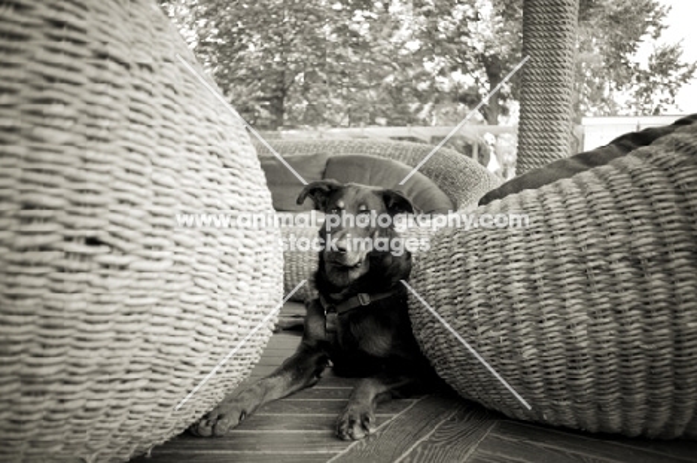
Depth to the black and tan dog near (x=346, y=317), please. Report lengths in m. Just the number.
Answer:
1.60
Find the depth of the dog harness. Report lengths in m. Just the number.
Answer:
1.59
Estimate the physical length of the cushion near (x=389, y=179) from the picture. Report lengths in m. Just the number.
Answer:
0.52
